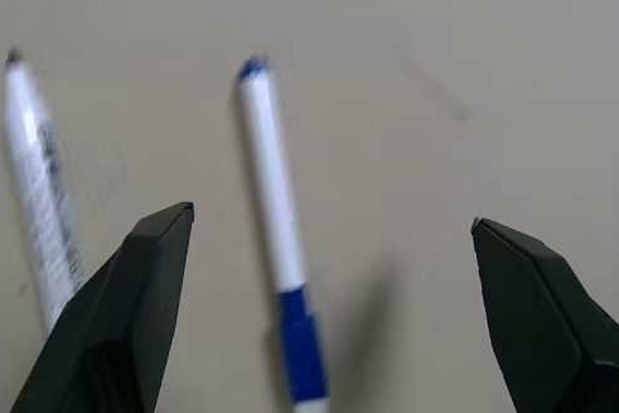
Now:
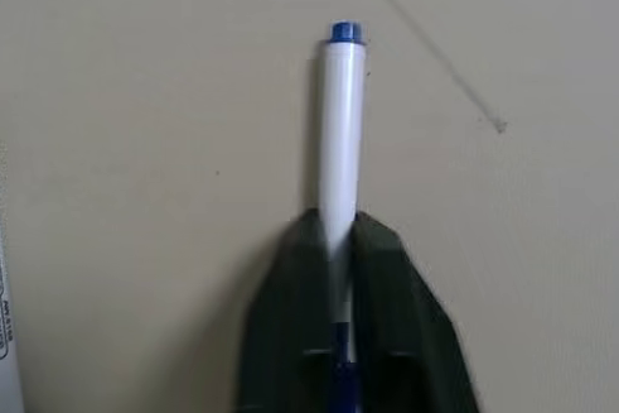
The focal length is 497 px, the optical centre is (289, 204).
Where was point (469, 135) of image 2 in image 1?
[409, 141]
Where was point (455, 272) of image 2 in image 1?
[408, 246]
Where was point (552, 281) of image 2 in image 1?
hidden
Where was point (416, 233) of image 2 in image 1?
[375, 219]
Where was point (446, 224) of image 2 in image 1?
[398, 210]
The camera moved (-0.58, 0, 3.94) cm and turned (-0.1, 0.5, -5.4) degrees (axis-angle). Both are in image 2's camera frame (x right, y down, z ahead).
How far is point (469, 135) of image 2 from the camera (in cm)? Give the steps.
Same point in image 1: (409, 141)
Lens distortion: small
With the camera's turn undone = (409, 141) rotated by (0.1, -0.5, 5.4) degrees = (410, 152)
Parallax in x = 410 - 469 = -59 px
Pixels from centre = 410 - 289 = 121 px
Depth = (focal length × move right - pixels from centre × move ahead) / parallax = (497 × (-0.58) - 121 × 3.94) / (-59) = (-288.26 - 476.74) / (-59) = -765 / (-59) = 13.0 cm
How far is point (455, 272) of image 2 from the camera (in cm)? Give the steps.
Same point in image 1: (408, 246)
Lens distortion: small
With the camera's turn undone = (408, 246) rotated by (0.1, -0.5, 5.4) degrees = (399, 256)
Parallax in x = 399 - 455 = -56 px
Pixels from centre = 399 - 289 = 110 px
Depth = (focal length × move right - pixels from centre × move ahead) / parallax = (497 × (-0.58) - 110 × 3.94) / (-56) = (-288.26 - 433.4) / (-56) = -721.66 / (-56) = 12.9 cm
